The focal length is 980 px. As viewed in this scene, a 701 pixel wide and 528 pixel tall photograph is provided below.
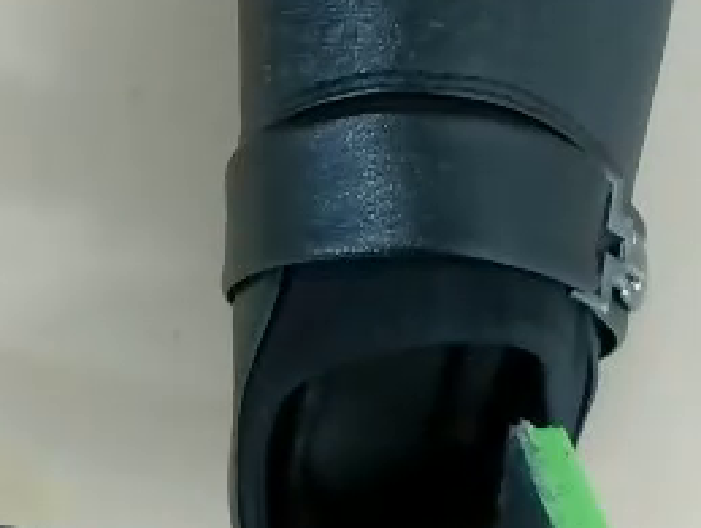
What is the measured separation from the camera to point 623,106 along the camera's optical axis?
0.555ft

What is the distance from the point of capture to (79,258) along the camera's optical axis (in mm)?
247

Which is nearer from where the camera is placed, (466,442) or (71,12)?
(466,442)

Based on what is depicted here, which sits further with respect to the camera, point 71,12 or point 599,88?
point 71,12

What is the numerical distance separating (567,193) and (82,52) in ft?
0.403

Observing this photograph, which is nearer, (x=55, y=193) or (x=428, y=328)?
(x=428, y=328)

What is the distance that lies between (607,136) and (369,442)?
6.9cm

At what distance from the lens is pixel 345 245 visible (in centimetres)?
14.5

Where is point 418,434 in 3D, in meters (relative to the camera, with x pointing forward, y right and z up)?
(0.176, 0.013, -0.031)

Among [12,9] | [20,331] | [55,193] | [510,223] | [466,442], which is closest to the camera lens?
[510,223]

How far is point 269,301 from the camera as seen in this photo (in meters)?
0.155

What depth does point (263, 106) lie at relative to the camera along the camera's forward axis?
160 millimetres

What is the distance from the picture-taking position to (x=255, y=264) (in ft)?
0.511

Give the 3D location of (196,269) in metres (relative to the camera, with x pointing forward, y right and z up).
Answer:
(0.250, -0.039, -0.001)

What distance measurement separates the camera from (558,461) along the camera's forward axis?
0.411 feet

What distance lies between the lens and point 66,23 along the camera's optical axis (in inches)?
8.42

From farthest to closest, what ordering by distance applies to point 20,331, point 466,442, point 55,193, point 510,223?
1. point 20,331
2. point 55,193
3. point 466,442
4. point 510,223

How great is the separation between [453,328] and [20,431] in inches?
7.02

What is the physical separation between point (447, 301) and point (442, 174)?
0.061 feet

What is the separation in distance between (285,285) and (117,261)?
108 mm

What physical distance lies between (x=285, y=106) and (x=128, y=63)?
79mm

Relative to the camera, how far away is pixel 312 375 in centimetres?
15.0

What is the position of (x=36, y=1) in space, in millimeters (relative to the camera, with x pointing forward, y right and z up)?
(211, -71, 60)
